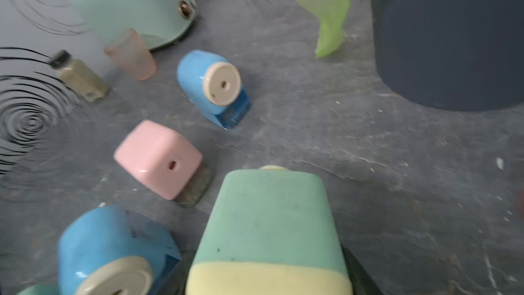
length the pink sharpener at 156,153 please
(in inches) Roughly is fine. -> 4 in
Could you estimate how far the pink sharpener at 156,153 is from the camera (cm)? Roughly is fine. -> 21 cm
